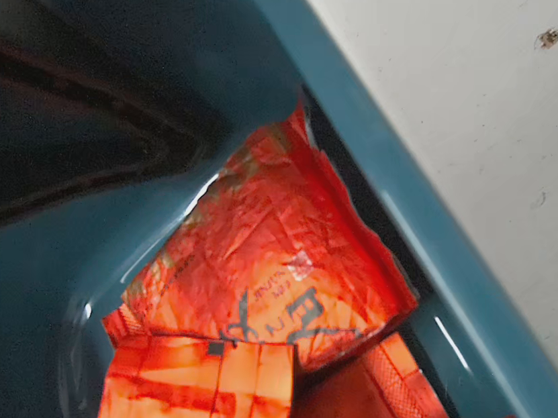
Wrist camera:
the surface at (83, 90) or the surface at (253, 255) in front	The surface at (83, 90).
camera-to-surface at (97, 296) distance	18 centimetres.
farther object (the surface at (496, 67) | the surface at (213, 379))	The surface at (496, 67).
less depth (the surface at (548, 174) vs the surface at (438, 23))	The surface at (548, 174).
dist the surface at (83, 90) to the surface at (97, 296)	10 centimetres.
Euclidean the surface at (548, 174)–the surface at (213, 379)	16 centimetres.
